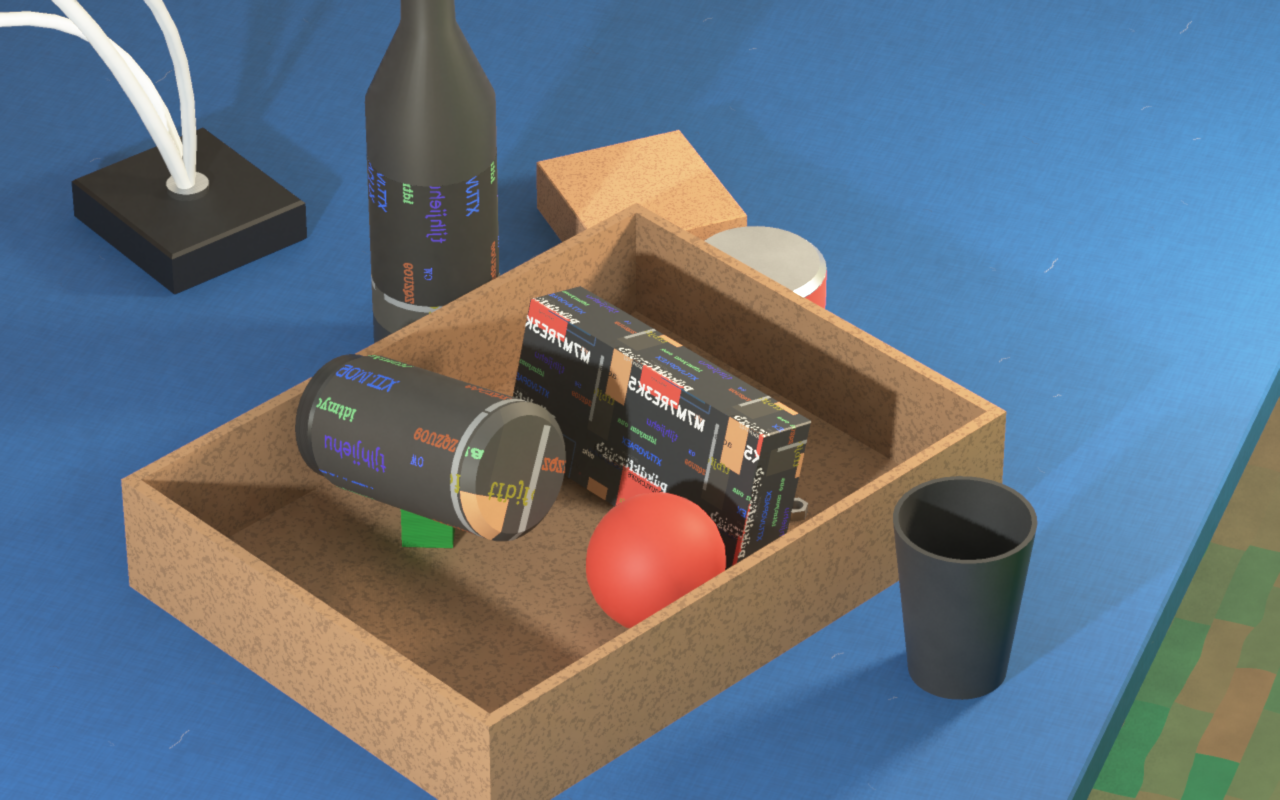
Prompt: From the camera's point of view, which is nearer: the cup near (961, 581) or pixel (917, 266)?
Response: The cup near (961, 581).

Prompt: Let me check the distance from the nut near (799, 510) to pixel (938, 533). Measure in feet.
Response: Approx. 0.5ft.

Prompt: Could you work out the distance between the cup near (961, 581) and the box near (660, 419)? Measure in feet.
Response: Approx. 0.8ft.

Prompt: How far does the box near (660, 419) lie from the point of view of this shot? Measure in feet.
Response: Approx. 8.8ft.

Prompt: Which of the nut near (799, 510) and pixel (1259, 782) is the camera farther from?
Response: Pixel (1259, 782).

Prompt: distance from camera to the jar near (431, 445)? Measure in feet.
Response: Approx. 8.5ft.

